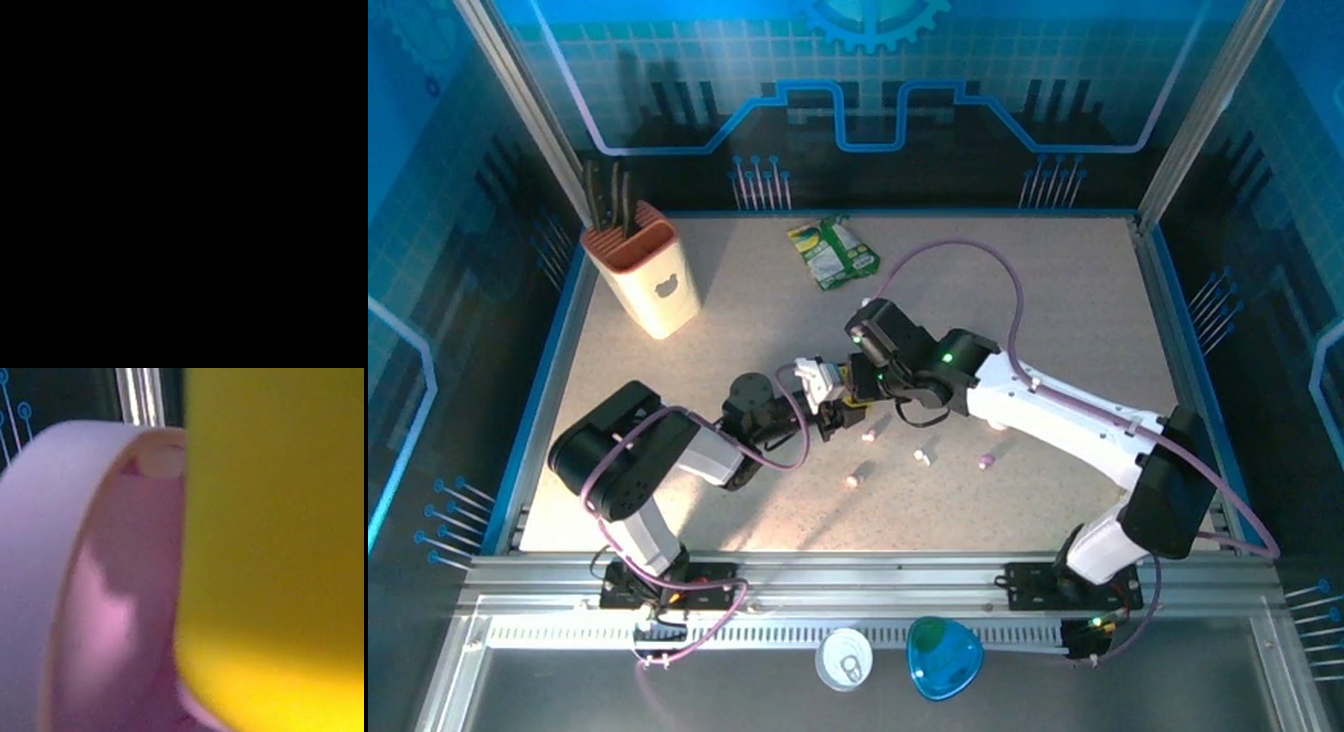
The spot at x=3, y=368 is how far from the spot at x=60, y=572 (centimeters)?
68.9
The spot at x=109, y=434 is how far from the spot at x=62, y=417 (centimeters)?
73.0
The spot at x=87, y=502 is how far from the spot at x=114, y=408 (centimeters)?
80.1
